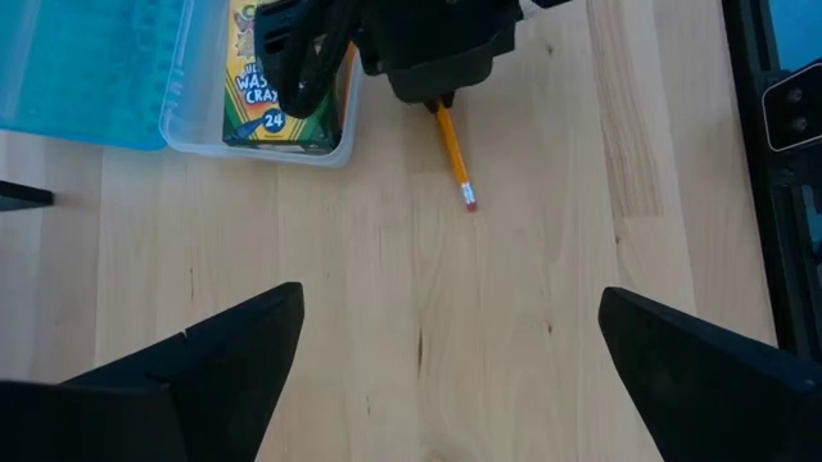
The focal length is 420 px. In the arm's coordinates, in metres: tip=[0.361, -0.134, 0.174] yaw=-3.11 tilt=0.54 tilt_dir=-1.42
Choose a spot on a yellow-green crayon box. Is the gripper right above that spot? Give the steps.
Yellow-green crayon box: at (258, 127)
Going straight down, the gripper lands at: (448, 313)
Error right in the picture ≈ -0.121 m
Error up in the picture ≈ 0.118 m
Picture right, in the arm's axes = (cos(yaw), sin(yaw)) = (cos(-3.11), sin(-3.11)) = (-1.000, -0.032)
Picture up, in the arm's axes = (-sin(yaw), cos(yaw)) = (0.032, -1.000)
Move = error right · picture right + error up · picture up = -0.121 · (-1.000, -0.032) + 0.118 · (0.032, -1.000) = (0.125, -0.114) m
New position = tip + move = (0.361, -0.134) + (0.125, -0.114) = (0.486, -0.248) m
Length of the move = √(0.125² + (-0.114)²) = 0.169 m
Lined up (within 0.02 m)? 0.169 ≥ 0.02, so no
